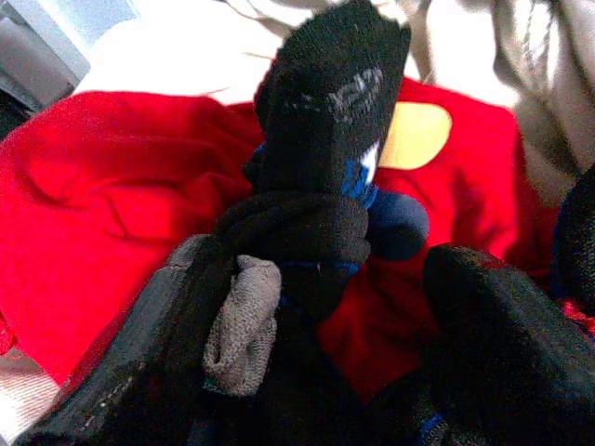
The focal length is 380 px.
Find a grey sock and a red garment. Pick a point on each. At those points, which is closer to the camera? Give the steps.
Grey sock: at (244, 321), depth ≈ 8.4 cm
Red garment: at (103, 195), depth ≈ 11.7 cm
Depths: 8.4 < 11.7
Closer: grey sock
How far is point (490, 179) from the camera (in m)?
0.118
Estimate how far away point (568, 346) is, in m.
0.059
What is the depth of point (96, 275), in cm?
10.4
